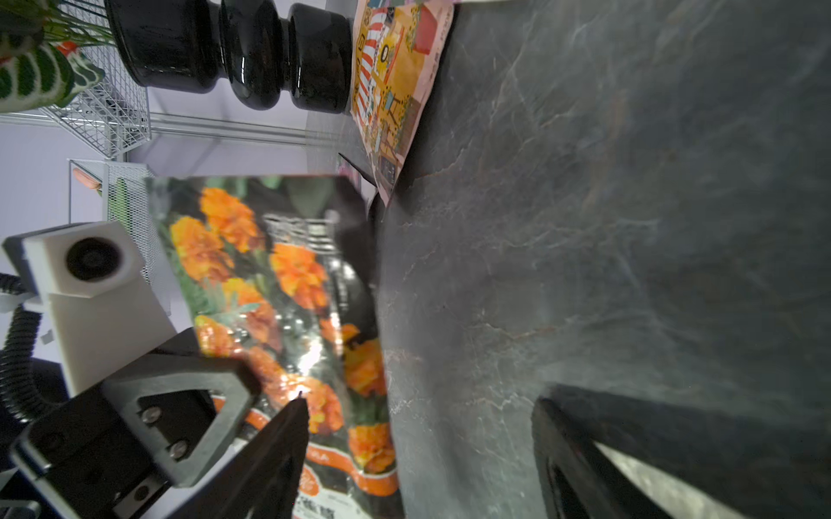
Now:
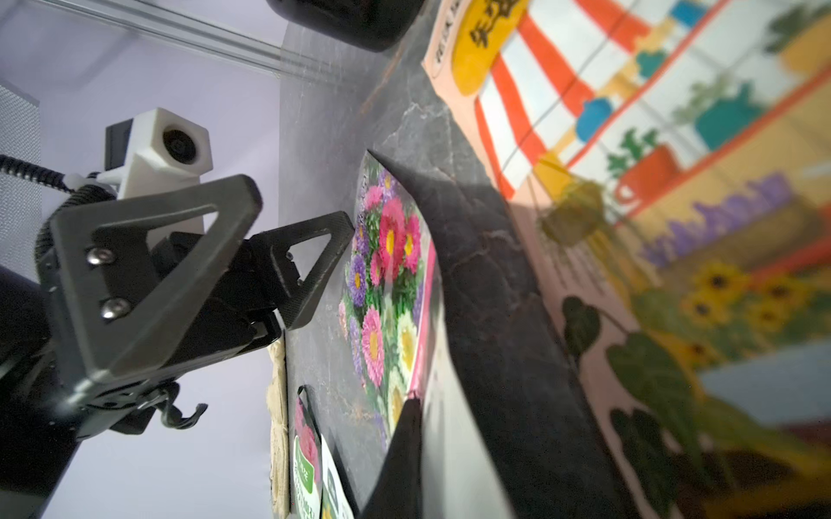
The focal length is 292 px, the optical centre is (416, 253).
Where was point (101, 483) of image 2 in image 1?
hidden
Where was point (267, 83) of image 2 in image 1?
[297, 154]
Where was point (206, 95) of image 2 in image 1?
[260, 168]
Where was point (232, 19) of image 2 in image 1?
[274, 119]
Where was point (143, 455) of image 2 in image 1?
hidden
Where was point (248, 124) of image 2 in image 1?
hidden
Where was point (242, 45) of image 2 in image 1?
[281, 133]
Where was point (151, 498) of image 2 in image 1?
hidden
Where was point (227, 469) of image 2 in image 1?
hidden
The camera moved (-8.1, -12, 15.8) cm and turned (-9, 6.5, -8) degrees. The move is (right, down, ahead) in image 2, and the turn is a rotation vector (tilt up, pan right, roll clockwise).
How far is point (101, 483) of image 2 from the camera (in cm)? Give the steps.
In image 1: hidden, so can't triangulate
Depth by eye ≈ 48.8 cm
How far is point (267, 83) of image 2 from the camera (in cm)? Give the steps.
In image 1: (297, 154)
Lens distortion: small, but non-square pixels can throw off triangulation
Depth by eye ≈ 49.9 cm
